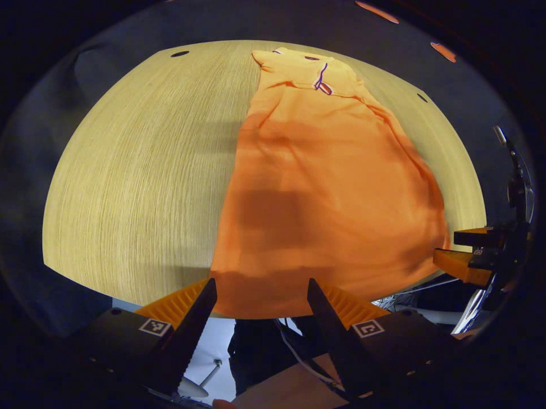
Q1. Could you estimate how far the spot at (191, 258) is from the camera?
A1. 6.4 in.

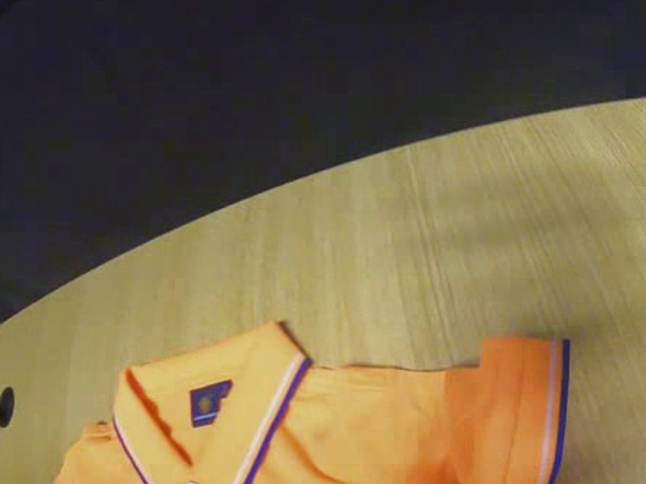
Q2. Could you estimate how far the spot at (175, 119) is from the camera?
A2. 13.2 in.

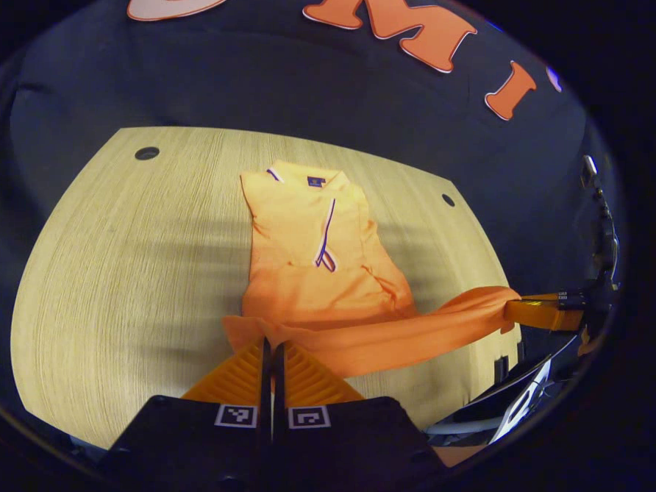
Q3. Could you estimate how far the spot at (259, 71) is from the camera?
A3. 14.3 in.

